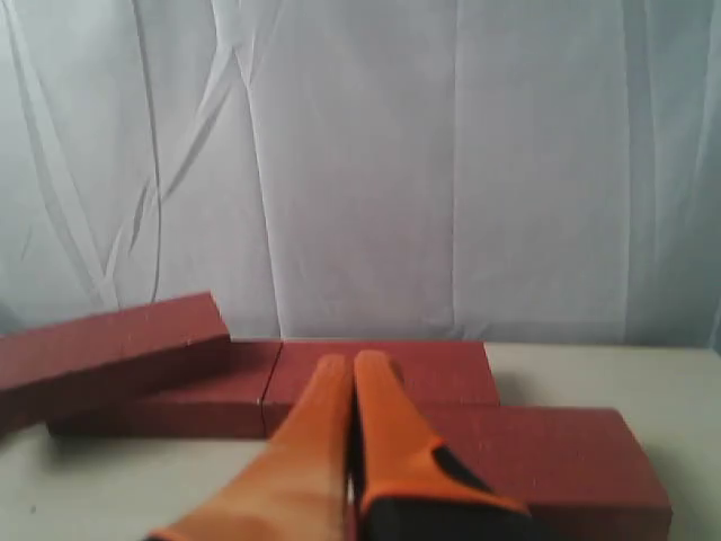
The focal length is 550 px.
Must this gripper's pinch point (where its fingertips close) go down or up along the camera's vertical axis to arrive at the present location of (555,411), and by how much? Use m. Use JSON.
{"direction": "down", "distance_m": 0.124}

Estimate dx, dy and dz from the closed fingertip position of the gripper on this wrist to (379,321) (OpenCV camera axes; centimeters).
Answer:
(2.9, 7.2, 65.6)

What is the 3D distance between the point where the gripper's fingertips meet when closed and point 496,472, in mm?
392

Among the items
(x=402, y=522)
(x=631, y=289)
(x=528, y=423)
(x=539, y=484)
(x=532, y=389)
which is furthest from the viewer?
(x=631, y=289)

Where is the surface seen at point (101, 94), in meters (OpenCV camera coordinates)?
(-0.310, -0.185, 0.676)

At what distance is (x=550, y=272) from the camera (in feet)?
2.344

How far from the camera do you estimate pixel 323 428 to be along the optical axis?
0.085m

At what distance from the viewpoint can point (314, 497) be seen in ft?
0.219

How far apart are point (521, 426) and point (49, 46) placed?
2.186 ft

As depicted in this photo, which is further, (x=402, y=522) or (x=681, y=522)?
(x=681, y=522)

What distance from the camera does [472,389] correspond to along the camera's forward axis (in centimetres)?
56.7

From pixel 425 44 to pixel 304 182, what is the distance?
216mm

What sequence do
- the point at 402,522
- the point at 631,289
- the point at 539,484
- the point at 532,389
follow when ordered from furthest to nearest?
1. the point at 631,289
2. the point at 532,389
3. the point at 539,484
4. the point at 402,522

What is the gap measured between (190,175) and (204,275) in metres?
0.147

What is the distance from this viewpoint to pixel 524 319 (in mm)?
749

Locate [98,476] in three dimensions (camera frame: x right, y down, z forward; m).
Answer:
(-0.252, 0.222, 0.543)

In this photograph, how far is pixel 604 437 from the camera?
0.496m

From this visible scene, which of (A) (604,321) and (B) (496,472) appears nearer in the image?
(B) (496,472)

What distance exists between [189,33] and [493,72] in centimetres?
34.4

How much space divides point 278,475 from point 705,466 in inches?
23.29

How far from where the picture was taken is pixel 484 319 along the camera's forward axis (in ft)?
2.479

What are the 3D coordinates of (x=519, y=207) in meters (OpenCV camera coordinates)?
(0.197, -0.048, 0.681)

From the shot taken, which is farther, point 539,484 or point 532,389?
point 532,389

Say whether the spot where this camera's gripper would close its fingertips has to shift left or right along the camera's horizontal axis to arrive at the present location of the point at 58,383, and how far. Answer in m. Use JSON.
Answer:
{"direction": "left", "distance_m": 0.288}

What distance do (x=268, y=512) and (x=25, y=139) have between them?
789 millimetres

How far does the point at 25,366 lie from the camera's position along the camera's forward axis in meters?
0.550

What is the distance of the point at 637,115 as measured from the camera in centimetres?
62.0
